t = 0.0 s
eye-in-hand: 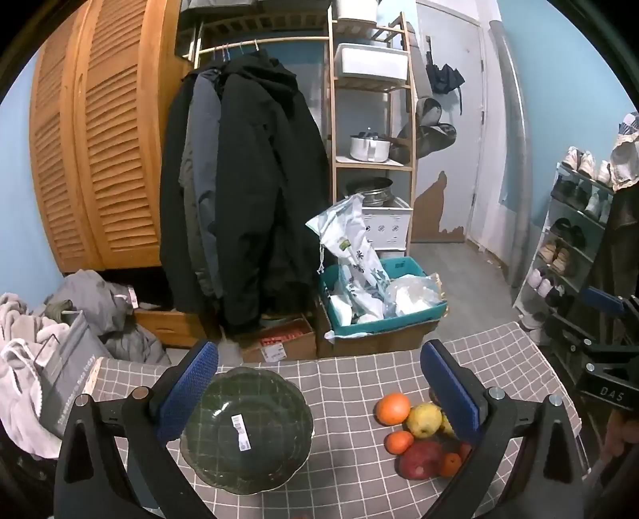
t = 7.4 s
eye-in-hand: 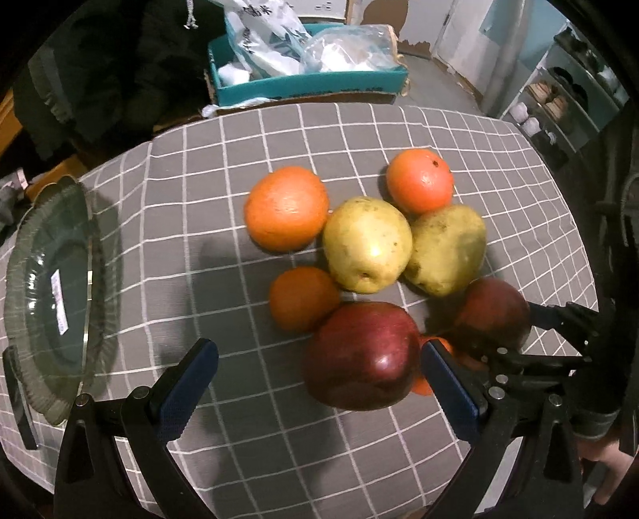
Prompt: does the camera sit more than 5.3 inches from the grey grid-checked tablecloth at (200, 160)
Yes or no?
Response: Yes

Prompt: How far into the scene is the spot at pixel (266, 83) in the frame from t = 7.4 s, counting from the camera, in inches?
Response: 11.2

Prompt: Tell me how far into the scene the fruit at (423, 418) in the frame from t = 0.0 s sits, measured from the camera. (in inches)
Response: 12.7

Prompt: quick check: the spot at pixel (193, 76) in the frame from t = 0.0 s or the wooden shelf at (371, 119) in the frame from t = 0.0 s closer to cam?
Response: spot at pixel (193, 76) in the frame from t = 0.0 s

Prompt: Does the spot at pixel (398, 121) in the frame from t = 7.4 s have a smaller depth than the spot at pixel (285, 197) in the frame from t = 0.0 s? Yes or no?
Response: Yes

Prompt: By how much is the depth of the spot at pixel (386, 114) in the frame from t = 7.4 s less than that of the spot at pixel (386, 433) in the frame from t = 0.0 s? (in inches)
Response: 4.8

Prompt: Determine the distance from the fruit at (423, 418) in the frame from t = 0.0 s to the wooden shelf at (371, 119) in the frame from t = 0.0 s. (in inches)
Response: 43.2

